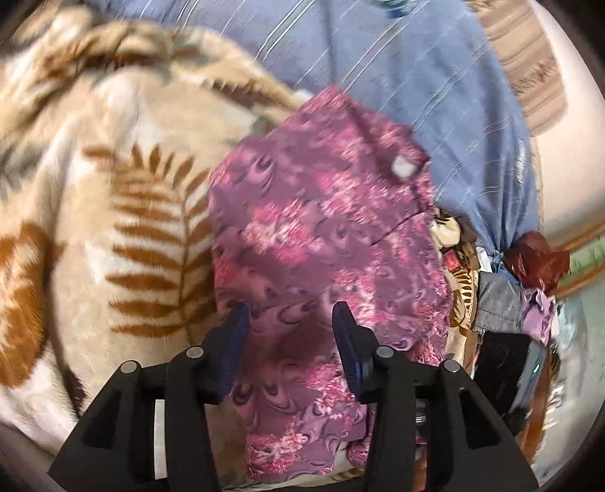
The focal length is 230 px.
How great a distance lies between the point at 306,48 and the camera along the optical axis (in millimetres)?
263

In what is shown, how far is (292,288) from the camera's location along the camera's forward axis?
15.5 cm

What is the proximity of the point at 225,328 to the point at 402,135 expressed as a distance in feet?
1.360

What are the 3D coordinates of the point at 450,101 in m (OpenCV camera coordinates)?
(0.317, -0.294, 0.314)

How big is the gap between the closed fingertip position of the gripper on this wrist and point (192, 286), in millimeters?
71

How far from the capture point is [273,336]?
5.36 inches

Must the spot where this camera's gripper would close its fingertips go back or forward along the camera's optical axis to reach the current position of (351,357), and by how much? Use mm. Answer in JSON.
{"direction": "back", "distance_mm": 47}

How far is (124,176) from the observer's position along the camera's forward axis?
13.7 centimetres

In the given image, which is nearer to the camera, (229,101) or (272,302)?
(272,302)

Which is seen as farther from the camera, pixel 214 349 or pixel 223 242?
pixel 223 242

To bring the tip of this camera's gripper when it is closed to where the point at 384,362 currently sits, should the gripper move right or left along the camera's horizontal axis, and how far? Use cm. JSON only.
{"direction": "right", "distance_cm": 3.4}

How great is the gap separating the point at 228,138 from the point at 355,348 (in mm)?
217

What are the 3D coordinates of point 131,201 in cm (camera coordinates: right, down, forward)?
(-11.6, -3.4, 13.7)

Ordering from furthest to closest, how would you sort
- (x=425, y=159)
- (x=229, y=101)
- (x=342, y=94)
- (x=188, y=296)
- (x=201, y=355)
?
(x=425, y=159), (x=342, y=94), (x=229, y=101), (x=188, y=296), (x=201, y=355)

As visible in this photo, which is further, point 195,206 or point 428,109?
point 428,109

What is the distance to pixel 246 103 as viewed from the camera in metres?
0.255

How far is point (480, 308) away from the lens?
1.589 ft

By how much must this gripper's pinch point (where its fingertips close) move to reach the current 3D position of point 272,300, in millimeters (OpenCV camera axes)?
(-12, -1, 16)

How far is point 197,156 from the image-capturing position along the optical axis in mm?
183

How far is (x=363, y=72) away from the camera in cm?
29.3

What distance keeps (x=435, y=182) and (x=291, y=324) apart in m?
0.470

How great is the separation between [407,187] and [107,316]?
1.540 feet

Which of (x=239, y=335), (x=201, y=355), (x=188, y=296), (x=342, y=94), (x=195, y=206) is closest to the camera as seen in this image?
(x=201, y=355)

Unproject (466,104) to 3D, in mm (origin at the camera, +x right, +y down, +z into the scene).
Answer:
(367, -300, 312)

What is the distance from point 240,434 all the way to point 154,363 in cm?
8.7

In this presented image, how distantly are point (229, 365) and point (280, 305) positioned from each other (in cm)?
6.9

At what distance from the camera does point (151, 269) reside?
0.441 feet
